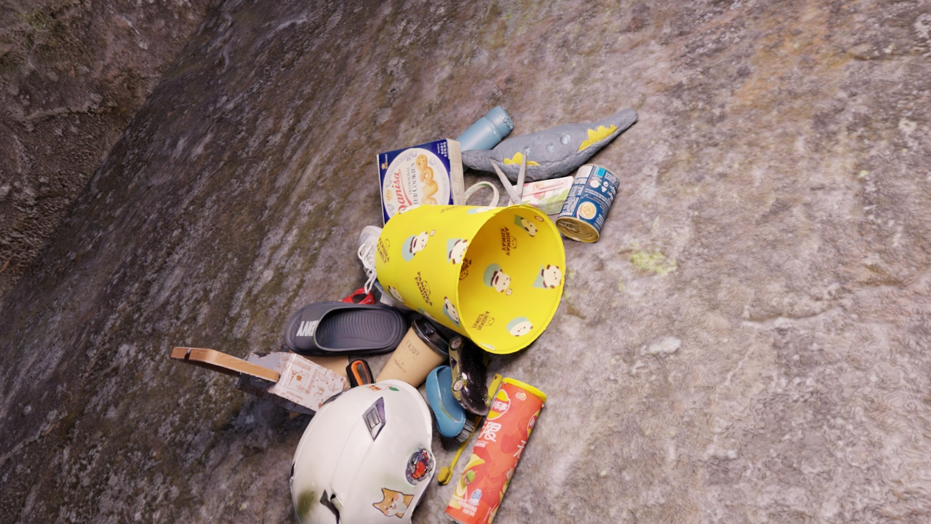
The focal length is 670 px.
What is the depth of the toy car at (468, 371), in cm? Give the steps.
Edges: (466, 338), (471, 413)
Physical size parallel to the image plane: about 11.9 cm
Size in pixels = sqrt((471 - 466)^2 + (413 - 338)^2) = 75 px
Distance from the camera = focal length * physical size / size in pixels = 670 * 11.9 / 75 = 106.3 cm
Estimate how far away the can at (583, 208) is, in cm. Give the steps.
Edges: (602, 167), (573, 239)
Physical size parallel to the image plane: about 13.1 cm
Size in pixels = sqrt((602 - 573)^2 + (239 - 167)^2) = 78 px
Distance from the camera = focal length * physical size / size in pixels = 670 * 13.1 / 78 = 112.5 cm
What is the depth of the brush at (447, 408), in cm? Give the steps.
Edges: (431, 371), (464, 441)
Physical size parallel to the image plane: about 12.4 cm
Size in pixels = sqrt((464 - 431)^2 + (441 - 371)^2) = 77 px
Distance from the camera = focal length * physical size / size in pixels = 670 * 12.4 / 77 = 107.9 cm
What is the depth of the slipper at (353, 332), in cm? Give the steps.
Edges: (285, 328), (407, 328)
Physical size parallel to the image plane: about 23.1 cm
Size in pixels = 407 - 285 = 122 px
Distance from the camera = focal length * physical size / size in pixels = 670 * 23.1 / 122 = 126.9 cm
